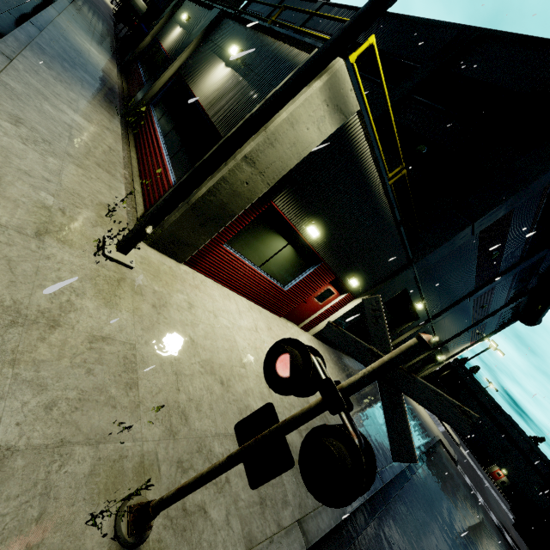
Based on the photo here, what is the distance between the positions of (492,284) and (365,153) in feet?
49.0

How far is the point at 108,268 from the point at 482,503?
34692 mm

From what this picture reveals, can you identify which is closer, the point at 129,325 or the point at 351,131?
the point at 129,325

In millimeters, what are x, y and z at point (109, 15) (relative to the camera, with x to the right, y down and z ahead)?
(-15321, -23996, 25469)

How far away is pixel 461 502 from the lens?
54.0 feet

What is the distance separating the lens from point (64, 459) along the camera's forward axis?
236cm

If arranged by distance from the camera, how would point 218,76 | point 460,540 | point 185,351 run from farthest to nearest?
point 460,540
point 218,76
point 185,351

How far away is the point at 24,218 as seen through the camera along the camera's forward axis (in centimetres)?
358

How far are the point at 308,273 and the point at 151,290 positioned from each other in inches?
202

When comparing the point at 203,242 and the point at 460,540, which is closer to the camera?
the point at 203,242

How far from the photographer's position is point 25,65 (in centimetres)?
622

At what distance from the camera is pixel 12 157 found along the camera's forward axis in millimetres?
4094

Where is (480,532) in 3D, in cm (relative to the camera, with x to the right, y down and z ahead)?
(1169, 1462, 1562)

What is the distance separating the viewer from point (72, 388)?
9.05 ft

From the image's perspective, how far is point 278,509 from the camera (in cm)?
398

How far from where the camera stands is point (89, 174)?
18.2ft

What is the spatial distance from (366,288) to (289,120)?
7671 mm

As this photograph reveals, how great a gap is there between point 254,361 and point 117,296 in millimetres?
3274

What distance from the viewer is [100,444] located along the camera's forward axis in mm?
2648

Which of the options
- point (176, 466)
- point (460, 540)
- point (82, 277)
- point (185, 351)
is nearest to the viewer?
point (176, 466)

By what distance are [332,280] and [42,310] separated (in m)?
8.19

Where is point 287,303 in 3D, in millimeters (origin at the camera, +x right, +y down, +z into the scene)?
(433, 1000, 9555)
